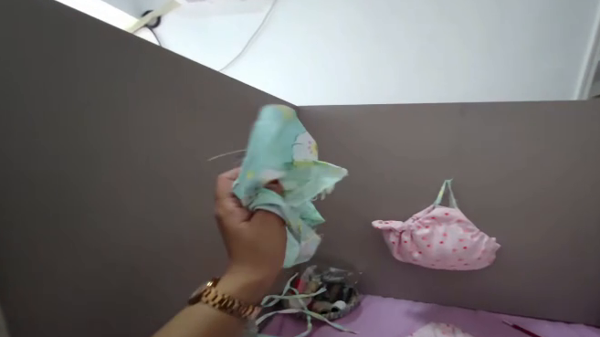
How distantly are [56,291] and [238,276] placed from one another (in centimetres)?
68.3

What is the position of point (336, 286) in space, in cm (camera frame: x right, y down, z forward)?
(8.7, 38.2, 63.9)

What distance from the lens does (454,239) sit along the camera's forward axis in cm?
47.7

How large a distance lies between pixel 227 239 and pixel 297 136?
0.131m

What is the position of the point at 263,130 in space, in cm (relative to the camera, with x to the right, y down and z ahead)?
(-2.3, -3.2, 20.7)

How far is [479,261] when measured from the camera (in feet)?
1.538

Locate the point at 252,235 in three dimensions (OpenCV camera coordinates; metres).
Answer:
(-0.037, 0.071, 0.227)

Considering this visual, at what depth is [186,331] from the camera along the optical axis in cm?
18.6

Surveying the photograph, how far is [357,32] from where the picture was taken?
2.213 metres

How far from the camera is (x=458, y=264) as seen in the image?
18.71 inches

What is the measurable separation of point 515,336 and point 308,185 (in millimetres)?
634

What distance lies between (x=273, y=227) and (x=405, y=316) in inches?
21.15

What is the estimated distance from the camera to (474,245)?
46.8cm

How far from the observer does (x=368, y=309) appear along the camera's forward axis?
22.68 inches

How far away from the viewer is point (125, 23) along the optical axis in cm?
250.5

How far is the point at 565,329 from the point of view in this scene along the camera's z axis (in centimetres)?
46.4
